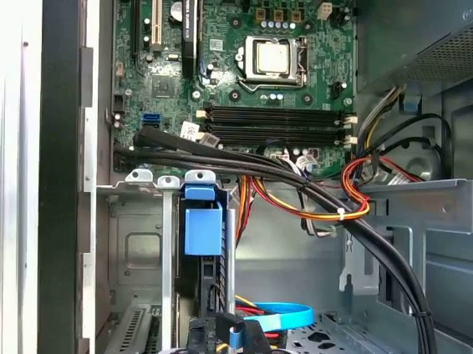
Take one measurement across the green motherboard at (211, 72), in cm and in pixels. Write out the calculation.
True size: about 24.5 cm
Opposite edges: (114, 72), (353, 72)
Apparent size = 353 - 114 = 239 px
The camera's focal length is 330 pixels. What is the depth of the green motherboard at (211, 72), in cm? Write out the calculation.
Depth = focal length * true size / apparent size = 330 * 24.5 / 239 = 33.8 cm
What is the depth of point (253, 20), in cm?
33.4
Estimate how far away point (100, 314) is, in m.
0.28
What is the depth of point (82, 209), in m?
0.17
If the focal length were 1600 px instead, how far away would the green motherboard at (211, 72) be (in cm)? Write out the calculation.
Depth = focal length * true size / apparent size = 1600 * 24.5 / 239 = 164.0 cm
